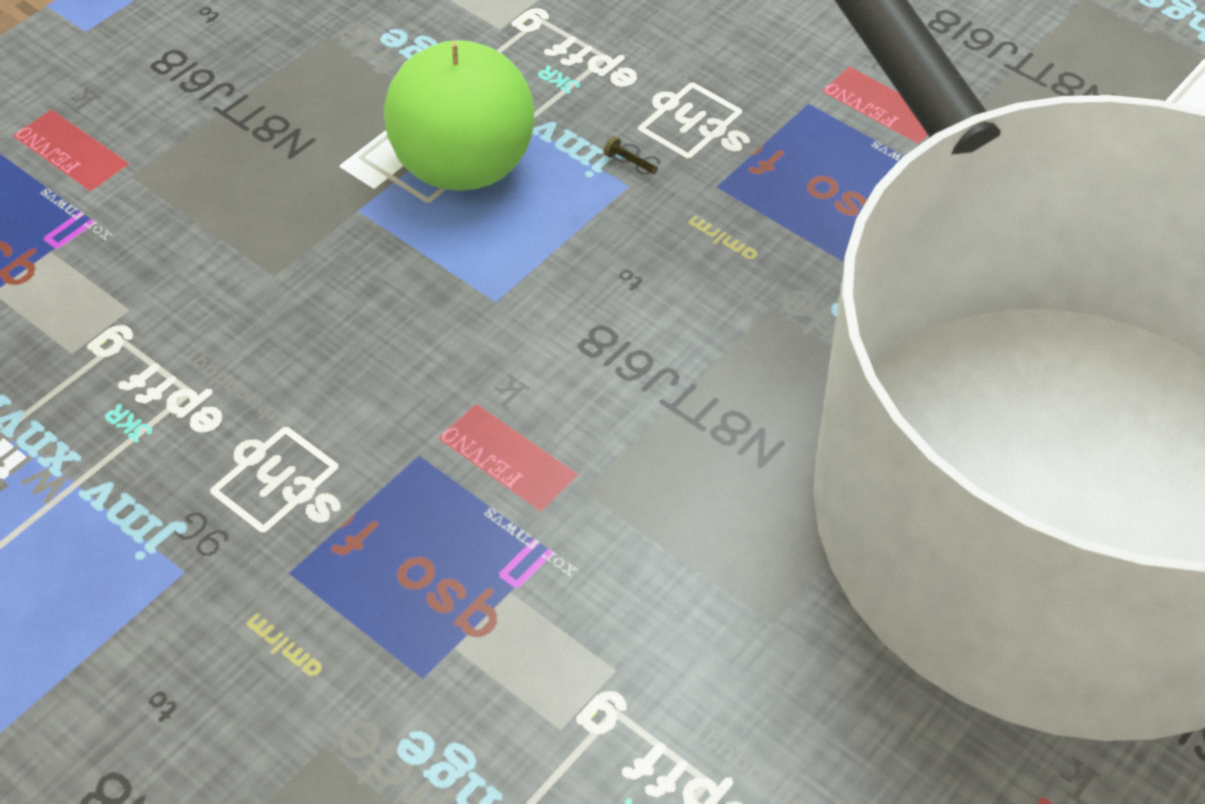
Prompt: Depth to the bolt at (626, 154), please. Answer in a sentence.
Response: I'd say 75.3 cm.

Prompt: Please tell me the depth of the surface at (419, 803) as seen from the camera. Answer in a sentence.
Response: It's roughly 57.6 cm from the lens.

Prompt: Say the depth of the surface at (457, 607). Tell me briefly.
Response: Maybe 62.1 cm.

Prompt: Quick one: depth of the surface at (705, 571)? Tell me briefly.
Response: Somewhere near 63.2 cm.

